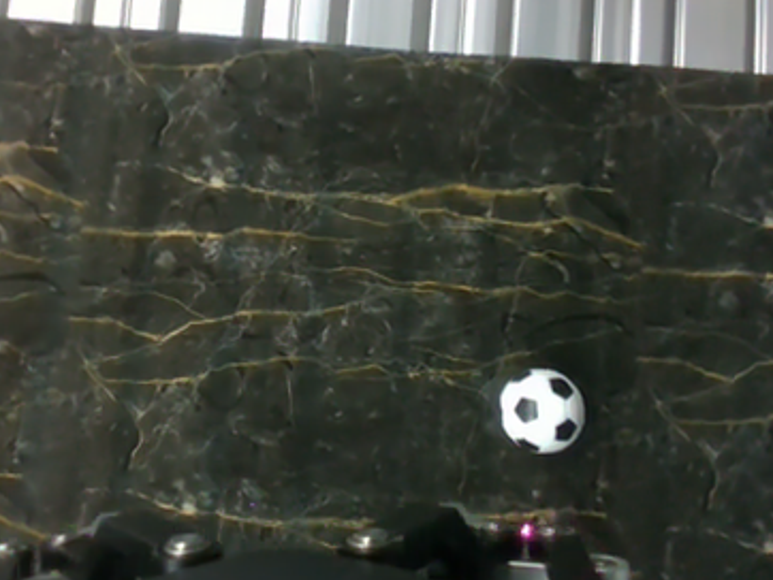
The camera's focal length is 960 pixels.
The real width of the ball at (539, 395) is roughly 3.4 centimetres.
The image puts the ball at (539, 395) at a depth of 40.3 centimetres.
